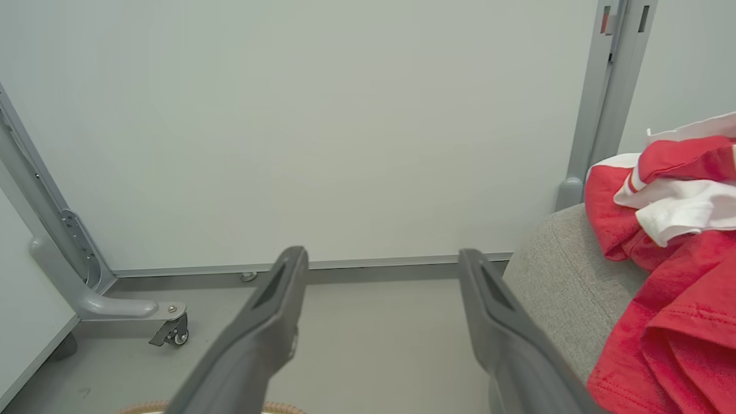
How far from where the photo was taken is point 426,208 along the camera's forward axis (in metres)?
0.709

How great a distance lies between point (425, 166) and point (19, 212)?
2.258 feet

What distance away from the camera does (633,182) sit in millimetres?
288

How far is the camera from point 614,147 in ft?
2.058

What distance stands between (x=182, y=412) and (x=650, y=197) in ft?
1.073

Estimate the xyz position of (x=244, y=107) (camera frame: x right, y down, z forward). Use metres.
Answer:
(-0.203, -0.163, 0.634)

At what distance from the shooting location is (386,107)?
0.621m

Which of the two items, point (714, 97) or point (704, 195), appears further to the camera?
point (714, 97)

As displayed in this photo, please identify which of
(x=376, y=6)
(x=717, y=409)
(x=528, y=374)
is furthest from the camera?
(x=376, y=6)

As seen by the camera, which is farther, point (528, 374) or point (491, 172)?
point (491, 172)

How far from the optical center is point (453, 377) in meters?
0.600

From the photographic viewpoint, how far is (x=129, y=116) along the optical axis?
0.651 metres

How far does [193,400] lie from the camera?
0.208 ft

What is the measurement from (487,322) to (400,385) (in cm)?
58.0

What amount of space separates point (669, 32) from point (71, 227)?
1104mm

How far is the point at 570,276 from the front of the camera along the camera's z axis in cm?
33.0

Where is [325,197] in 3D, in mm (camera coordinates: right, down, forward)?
(-79, -17, 709)

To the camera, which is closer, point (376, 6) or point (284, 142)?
point (376, 6)

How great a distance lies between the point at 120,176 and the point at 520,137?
72.3 centimetres

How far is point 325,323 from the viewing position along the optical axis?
73.4 centimetres

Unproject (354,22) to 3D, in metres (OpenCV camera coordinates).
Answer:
(-0.019, -0.268, 0.563)

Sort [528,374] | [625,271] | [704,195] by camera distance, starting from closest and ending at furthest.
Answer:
[528,374] < [704,195] < [625,271]

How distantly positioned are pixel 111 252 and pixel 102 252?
0.022 meters
